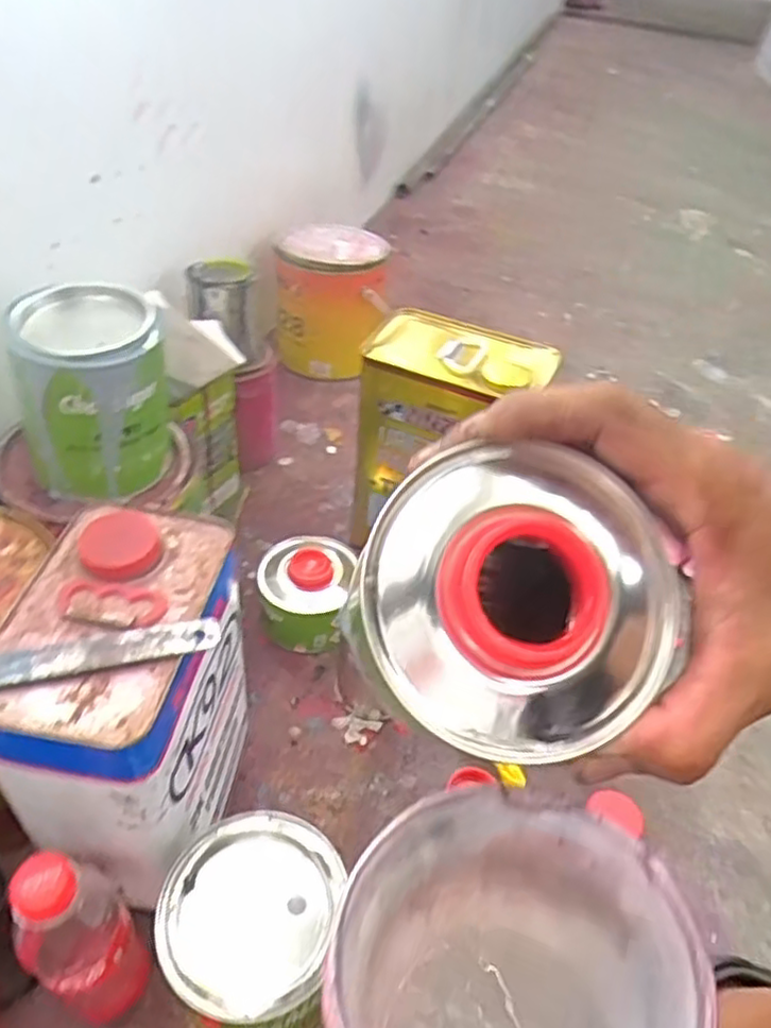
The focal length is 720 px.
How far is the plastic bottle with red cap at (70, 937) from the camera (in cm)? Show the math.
Opposite edges: (12, 875), (144, 991)
Actual size ≈ 10.2 cm
Size in the image = √((144 - 12)² + (991 - 875)²) = 176 px
Distance = focal length · actual size / size in the image = 720 · 10.2 / 176 = 41.7 cm
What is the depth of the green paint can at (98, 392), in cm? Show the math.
Opposite edges: (87, 283), (87, 501)
Actual size ≈ 16.4 cm
Size in the image = 501 - 283 = 218 px
Distance = focal length · actual size / size in the image = 720 · 16.4 / 218 = 54.2 cm
